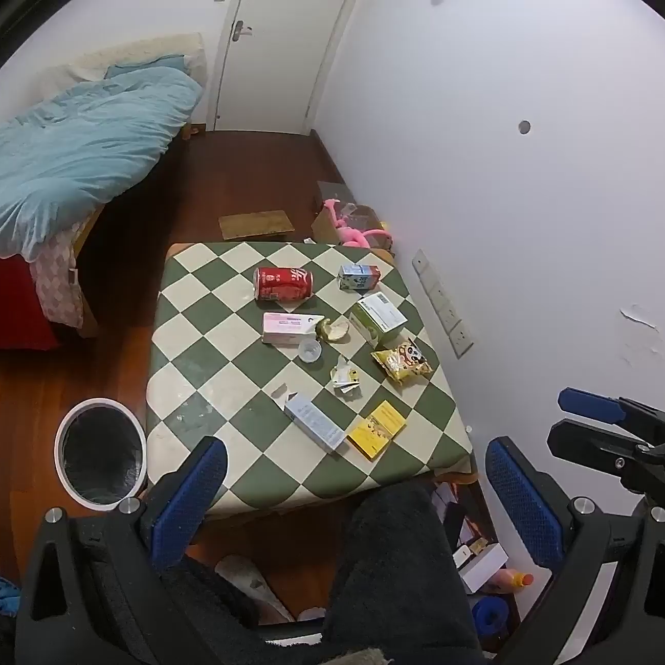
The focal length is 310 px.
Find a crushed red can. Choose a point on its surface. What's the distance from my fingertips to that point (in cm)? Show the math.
Where the fingertips would meet: pixel (355, 428), depth ≈ 13.1 cm
Crushed red can: pixel (271, 282), depth ≈ 55.9 cm
Ahead = object depth - fingertip depth = 55.9 - 13.1 = 42.8 cm
Right of the fingertips ≈ -15.7 cm
Down from the fingertips ≈ -15.4 cm
Total distance = √(ahead² + right² + down²) = √(42.8² + (-15.7)² + (-15.4)²) = 48.1 cm
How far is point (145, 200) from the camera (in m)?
1.266
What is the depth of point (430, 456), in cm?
52.4
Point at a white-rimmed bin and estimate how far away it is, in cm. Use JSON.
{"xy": [101, 465], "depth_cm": 56.2}
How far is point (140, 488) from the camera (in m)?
0.465
